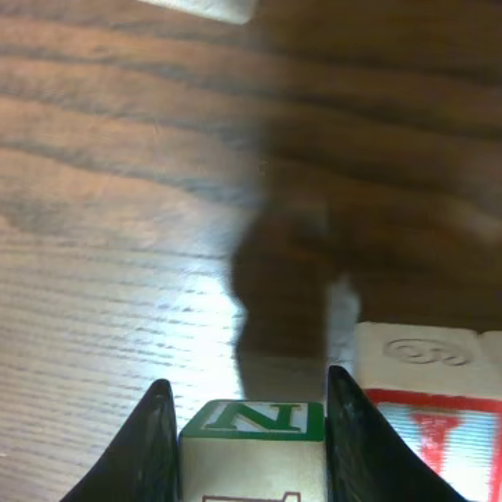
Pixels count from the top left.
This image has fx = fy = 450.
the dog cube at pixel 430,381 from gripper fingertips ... 1.6 inches.
